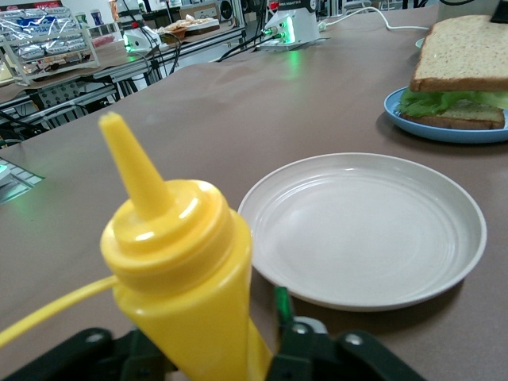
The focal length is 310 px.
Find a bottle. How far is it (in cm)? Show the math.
Location: (175, 245)
Endpoints: (105, 260), (249, 235)
Apparent size = √((249 - 105)² + (260 - 235)²) = 146 px
Physical size ≈ 3.8 cm
Depth = focal length × physical size / apparent size = 310 × 3.8 / 146 = 8.1 cm
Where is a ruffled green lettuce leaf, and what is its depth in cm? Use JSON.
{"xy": [417, 105], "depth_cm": 41.7}
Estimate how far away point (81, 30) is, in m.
1.37
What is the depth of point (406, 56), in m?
0.74
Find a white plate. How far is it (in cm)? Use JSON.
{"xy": [360, 232], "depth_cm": 27.3}
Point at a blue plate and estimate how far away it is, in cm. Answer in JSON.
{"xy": [466, 136], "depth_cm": 35.5}
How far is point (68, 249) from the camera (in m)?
0.33
